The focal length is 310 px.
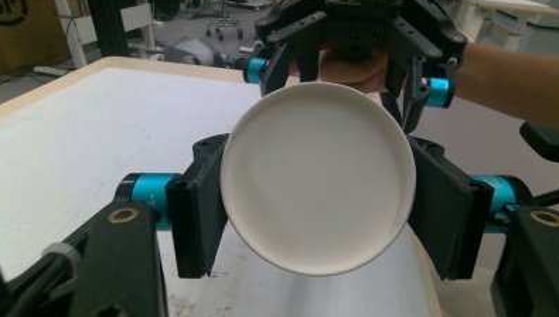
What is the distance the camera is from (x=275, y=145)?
8.7 centimetres

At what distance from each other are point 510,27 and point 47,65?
3939 mm

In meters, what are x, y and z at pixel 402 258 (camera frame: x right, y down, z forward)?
(0.106, 0.085, 0.261)

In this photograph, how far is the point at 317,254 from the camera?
8.4 cm

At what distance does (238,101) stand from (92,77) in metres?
0.264

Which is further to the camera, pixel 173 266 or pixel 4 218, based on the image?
pixel 4 218

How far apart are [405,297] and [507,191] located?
18.5 cm

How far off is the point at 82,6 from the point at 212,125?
198.3 cm

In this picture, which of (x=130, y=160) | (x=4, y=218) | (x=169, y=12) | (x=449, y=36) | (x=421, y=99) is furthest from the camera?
(x=169, y=12)

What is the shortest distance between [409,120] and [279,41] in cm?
8.9

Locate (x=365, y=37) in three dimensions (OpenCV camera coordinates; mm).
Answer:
(58, -81, 201)

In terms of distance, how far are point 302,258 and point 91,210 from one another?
265 mm

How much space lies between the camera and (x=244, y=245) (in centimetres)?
26.2

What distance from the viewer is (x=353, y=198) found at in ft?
0.284

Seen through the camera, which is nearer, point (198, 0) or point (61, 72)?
point (61, 72)

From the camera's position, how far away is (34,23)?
1.969 metres

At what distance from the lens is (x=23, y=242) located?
249 millimetres

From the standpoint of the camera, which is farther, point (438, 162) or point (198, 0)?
point (198, 0)

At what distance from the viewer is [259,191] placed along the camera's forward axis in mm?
88

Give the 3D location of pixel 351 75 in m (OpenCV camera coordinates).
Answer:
(0.055, -0.062, 0.229)

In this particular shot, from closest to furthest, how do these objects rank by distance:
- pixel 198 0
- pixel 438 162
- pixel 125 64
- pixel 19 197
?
pixel 438 162 < pixel 19 197 < pixel 125 64 < pixel 198 0

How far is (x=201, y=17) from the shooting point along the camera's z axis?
12.345ft

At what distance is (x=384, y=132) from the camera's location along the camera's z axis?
87mm
